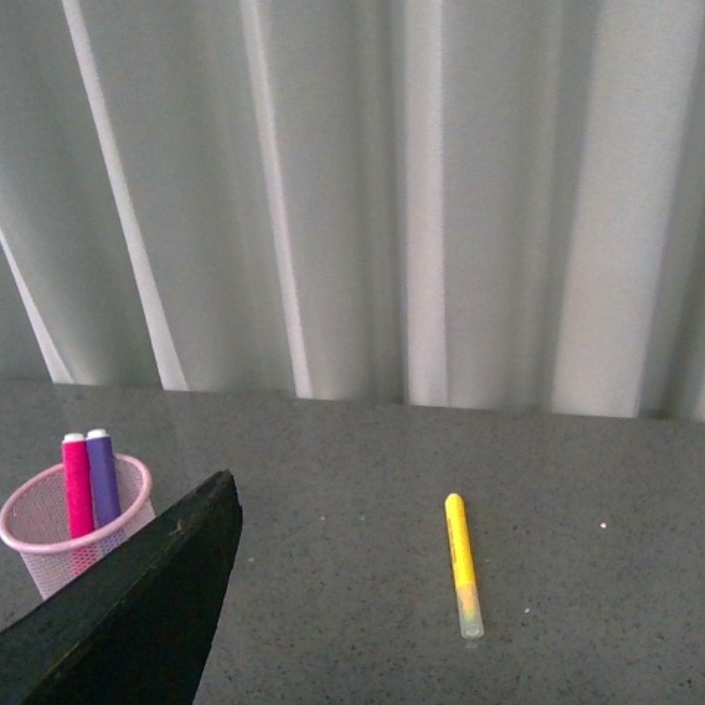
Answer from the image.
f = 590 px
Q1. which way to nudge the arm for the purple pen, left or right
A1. left

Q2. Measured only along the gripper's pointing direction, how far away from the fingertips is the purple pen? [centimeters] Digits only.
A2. 24.2

